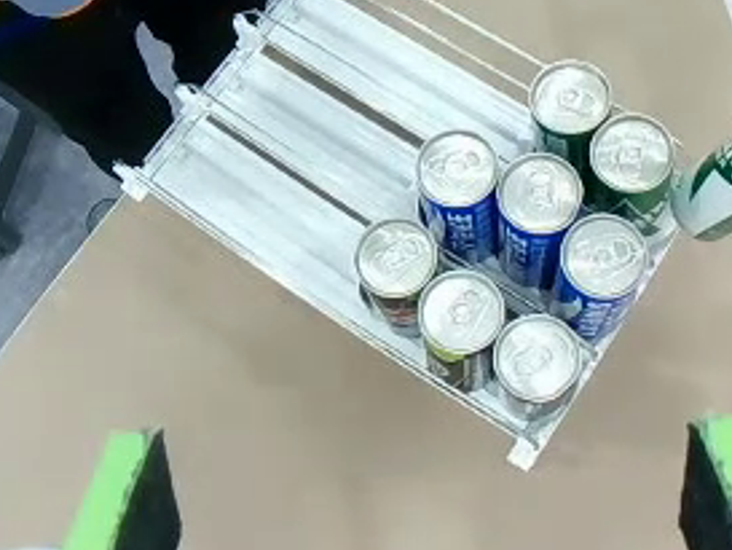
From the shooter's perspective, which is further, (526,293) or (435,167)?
(526,293)

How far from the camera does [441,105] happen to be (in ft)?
2.413

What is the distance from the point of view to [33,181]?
1778 millimetres

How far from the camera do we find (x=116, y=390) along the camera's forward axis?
71.5cm

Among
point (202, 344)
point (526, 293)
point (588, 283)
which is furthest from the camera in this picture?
point (202, 344)

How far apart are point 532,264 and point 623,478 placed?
171mm

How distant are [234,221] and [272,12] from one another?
7.11 inches

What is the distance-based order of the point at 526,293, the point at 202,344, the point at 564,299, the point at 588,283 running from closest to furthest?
the point at 588,283
the point at 564,299
the point at 526,293
the point at 202,344

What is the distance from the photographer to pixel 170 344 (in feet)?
2.360

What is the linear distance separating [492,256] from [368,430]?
0.152 metres

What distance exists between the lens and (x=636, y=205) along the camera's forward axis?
1.898 ft

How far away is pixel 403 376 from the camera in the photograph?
69.1 cm

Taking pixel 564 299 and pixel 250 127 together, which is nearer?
pixel 564 299

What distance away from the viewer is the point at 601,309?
57.3 cm

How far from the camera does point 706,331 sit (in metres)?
0.670

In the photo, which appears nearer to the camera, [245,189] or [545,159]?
[545,159]

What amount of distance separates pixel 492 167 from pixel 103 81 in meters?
0.572

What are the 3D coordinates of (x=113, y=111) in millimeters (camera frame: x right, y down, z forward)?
(-288, -180, 1059)

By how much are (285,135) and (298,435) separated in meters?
0.232

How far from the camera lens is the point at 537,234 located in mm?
560

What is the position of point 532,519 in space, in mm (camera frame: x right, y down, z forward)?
(113, 172, 654)

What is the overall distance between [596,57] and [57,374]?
1.610ft

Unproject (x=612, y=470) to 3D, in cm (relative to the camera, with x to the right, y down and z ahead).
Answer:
(17.1, 14.1, 65.5)
